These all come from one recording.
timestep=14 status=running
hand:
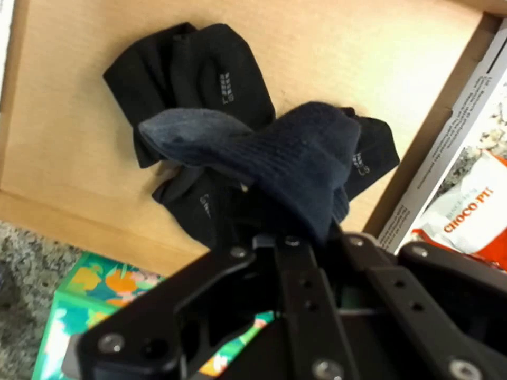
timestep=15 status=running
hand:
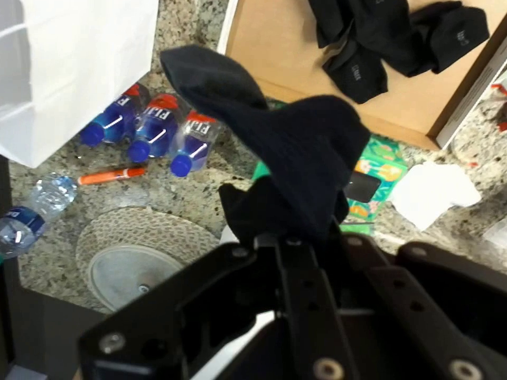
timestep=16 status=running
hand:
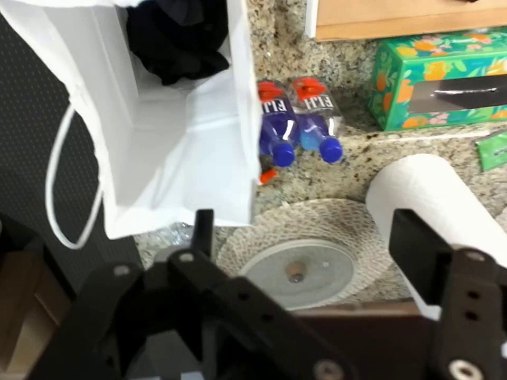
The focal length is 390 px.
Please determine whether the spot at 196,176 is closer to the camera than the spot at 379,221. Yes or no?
Yes
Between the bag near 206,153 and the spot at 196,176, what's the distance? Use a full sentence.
In the real scene, the bag near 206,153 and the spot at 196,176 are separated by 4.4 centimeters, point to point.
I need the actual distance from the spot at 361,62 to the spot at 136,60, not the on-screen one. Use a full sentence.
Taking depth into account, the spot at 361,62 and the spot at 136,60 are 35.6 centimeters apart.
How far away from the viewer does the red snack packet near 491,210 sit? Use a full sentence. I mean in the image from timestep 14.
From the lens, the red snack packet near 491,210 is about 36.4 centimeters away.
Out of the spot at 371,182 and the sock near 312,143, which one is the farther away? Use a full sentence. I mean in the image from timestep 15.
Of the spot at 371,182 and the sock near 312,143, the more remote from the camera is the spot at 371,182.
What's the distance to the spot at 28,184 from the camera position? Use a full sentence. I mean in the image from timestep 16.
The camera is separated from the spot at 28,184 by 166.3 centimeters.
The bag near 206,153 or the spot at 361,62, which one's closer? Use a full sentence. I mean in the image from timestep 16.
The spot at 361,62 and the bag near 206,153 differ in depth, and the closer of them is the bag near 206,153.
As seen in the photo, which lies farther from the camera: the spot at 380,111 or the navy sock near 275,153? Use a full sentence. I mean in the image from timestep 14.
Checking the spot at 380,111 against the navy sock near 275,153, the farther from the camera turns out to be the spot at 380,111.
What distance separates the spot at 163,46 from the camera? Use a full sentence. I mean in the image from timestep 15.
The scene depth at the spot at 163,46 is 65.4 centimeters.
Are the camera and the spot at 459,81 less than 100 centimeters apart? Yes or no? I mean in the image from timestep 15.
Yes
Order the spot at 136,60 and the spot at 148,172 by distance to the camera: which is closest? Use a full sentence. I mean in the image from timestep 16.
In the depth comparison of the spot at 136,60 and the spot at 148,172, the closer one is the spot at 148,172.
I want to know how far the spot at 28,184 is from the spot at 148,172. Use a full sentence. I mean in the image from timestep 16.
The 3D distance between the spot at 28,184 and the spot at 148,172 comes to 151.5 centimeters.
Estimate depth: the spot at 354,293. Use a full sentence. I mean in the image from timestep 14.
The range from the camera to the spot at 354,293 is 12.1 centimeters.
